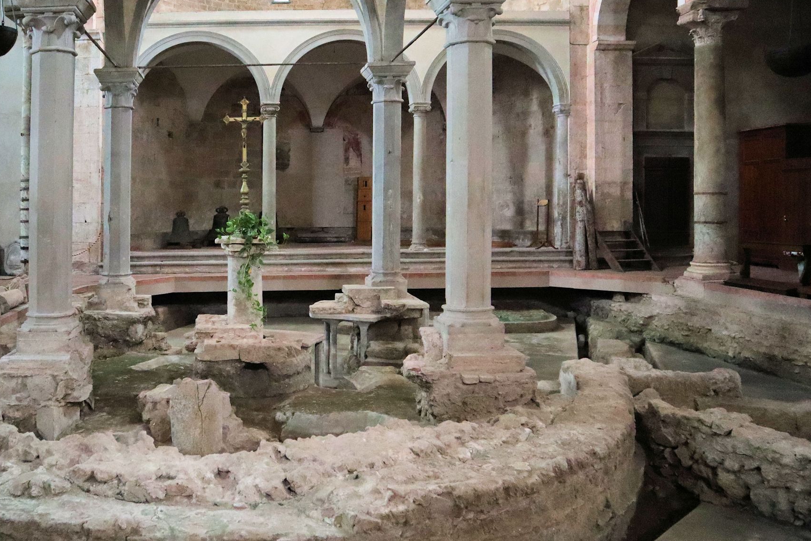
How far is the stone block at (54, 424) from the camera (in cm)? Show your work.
Endpoints: (35, 418), (79, 418)
Actual span: about 36.2 cm
Span in pixels = 79 - 35 = 44 px
Focal length: about 660 px
Depth = focal length * actual span / span in pixels = 660 * 36.2 / 44 = 543.0 cm
